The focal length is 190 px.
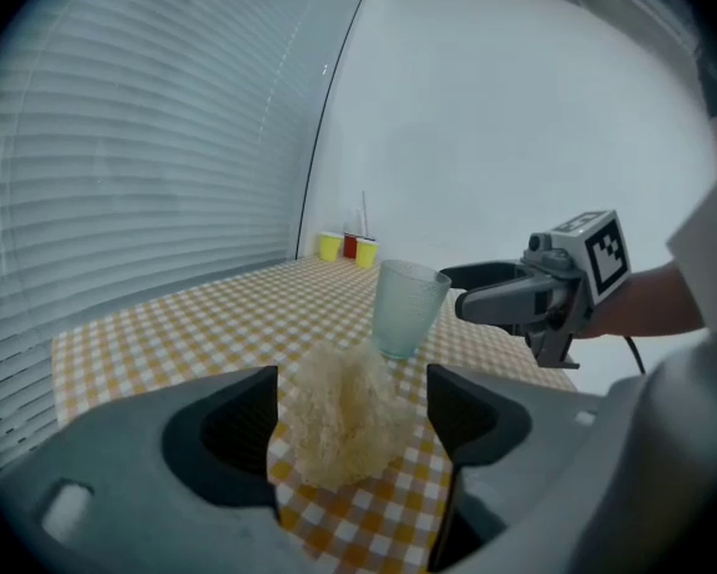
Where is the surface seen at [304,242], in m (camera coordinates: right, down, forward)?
(-0.156, -0.128, 0.524)

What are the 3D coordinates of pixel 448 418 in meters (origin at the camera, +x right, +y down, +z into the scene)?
(0.038, 0.056, 0.067)

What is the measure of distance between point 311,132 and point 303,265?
0.345 m

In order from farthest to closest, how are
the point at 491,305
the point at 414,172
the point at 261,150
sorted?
1. the point at 414,172
2. the point at 261,150
3. the point at 491,305

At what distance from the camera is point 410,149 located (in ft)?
1.850

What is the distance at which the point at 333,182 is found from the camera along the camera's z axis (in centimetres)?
52.9

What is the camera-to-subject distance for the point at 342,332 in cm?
24.2

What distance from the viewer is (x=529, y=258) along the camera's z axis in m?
0.165

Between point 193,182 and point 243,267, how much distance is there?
0.204 metres

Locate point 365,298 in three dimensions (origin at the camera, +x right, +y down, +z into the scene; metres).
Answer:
(0.014, 0.023, 0.354)

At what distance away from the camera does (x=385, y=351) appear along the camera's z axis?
207 millimetres

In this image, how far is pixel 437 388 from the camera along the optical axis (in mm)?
77

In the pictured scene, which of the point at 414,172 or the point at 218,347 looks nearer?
the point at 218,347

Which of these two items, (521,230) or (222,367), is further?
(521,230)

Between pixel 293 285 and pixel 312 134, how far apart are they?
39.1 centimetres

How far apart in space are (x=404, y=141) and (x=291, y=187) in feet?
1.505

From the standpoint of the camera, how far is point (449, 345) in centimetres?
25.3

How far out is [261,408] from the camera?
0.210 feet

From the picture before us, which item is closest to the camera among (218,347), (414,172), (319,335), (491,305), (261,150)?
(491,305)

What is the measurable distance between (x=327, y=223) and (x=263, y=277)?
32.0 cm

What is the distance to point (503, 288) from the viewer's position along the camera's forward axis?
0.426 ft

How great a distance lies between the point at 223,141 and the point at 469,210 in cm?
70.5

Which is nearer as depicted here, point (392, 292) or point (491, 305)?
point (491, 305)
